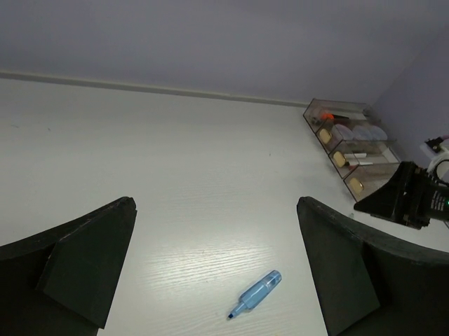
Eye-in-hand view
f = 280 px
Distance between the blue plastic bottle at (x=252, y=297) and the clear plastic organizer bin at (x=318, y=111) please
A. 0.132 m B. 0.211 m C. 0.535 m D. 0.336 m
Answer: C.
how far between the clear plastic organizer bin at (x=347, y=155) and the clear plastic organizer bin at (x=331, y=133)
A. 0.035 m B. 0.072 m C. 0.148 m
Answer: B.
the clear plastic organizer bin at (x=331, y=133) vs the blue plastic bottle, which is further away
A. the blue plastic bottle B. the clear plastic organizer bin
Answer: B.
